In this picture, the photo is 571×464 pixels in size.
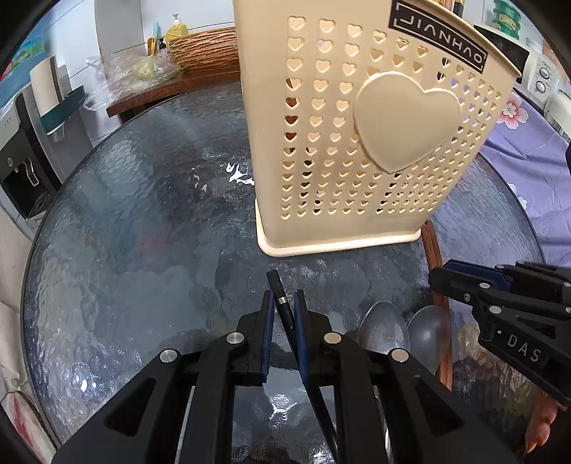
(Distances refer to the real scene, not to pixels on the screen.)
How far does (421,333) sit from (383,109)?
12.7 cm

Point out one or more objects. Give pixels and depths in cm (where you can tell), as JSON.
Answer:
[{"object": "round textured glass table", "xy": [142, 232]}, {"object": "thin black chopstick", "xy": [276, 283], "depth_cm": 13.7}, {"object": "woven basket", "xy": [203, 46]}, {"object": "cream utensil holder", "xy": [357, 142], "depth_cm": 8.0}]

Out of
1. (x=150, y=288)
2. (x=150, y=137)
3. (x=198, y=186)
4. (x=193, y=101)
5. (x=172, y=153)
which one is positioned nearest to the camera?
(x=150, y=288)

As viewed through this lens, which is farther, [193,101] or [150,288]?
[193,101]

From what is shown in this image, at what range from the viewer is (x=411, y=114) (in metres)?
0.07

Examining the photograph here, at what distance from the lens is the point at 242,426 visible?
0.09 metres

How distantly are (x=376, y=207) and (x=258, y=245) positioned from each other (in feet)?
0.28

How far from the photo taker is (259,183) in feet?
0.33

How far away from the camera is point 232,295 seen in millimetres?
134

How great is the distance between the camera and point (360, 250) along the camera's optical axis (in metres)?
0.16

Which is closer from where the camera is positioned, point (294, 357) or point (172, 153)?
point (294, 357)

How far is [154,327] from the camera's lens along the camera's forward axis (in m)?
0.12

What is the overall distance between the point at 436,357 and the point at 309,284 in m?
0.10

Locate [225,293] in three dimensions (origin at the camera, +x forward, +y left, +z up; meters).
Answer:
(0.135, 0.039, -0.035)

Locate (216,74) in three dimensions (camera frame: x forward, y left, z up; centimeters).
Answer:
(46.6, 19.5, 46.8)

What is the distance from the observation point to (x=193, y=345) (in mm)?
114

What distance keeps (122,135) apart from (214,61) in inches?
15.78

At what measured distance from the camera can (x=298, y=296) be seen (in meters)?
0.11
